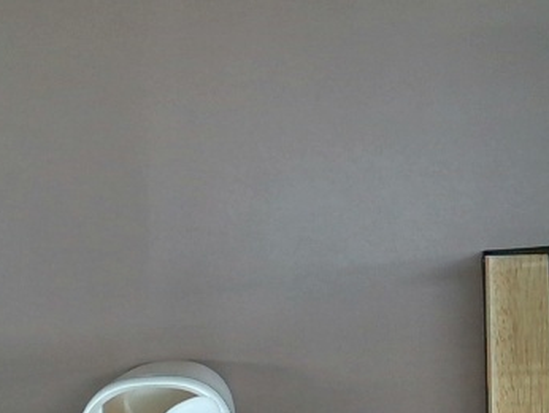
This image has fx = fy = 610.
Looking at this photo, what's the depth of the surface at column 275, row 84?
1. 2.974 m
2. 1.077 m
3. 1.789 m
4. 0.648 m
4
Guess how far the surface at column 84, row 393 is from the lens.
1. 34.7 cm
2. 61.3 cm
2
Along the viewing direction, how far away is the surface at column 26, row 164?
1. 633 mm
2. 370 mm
1
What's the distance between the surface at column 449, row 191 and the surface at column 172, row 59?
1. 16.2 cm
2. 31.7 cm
2
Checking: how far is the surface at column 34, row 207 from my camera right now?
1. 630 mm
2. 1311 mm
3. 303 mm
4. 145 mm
1
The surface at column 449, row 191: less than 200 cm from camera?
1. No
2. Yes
2
